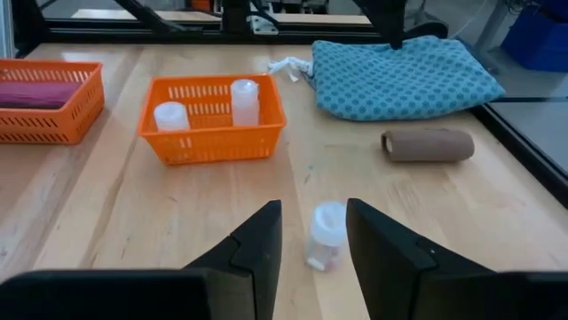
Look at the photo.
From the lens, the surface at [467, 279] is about 1.8 in away.
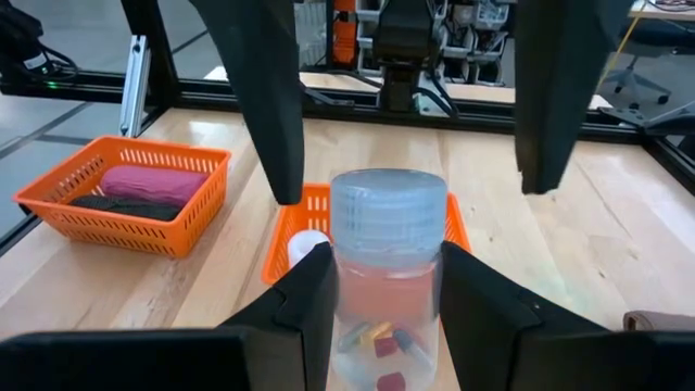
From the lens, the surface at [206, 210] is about 13.2 in away.
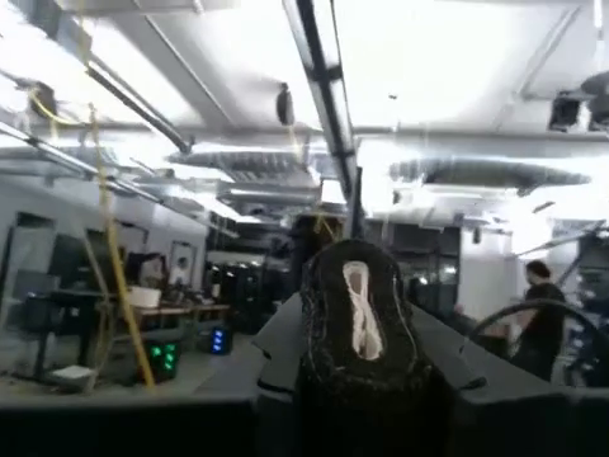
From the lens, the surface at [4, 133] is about 174.5 in away.
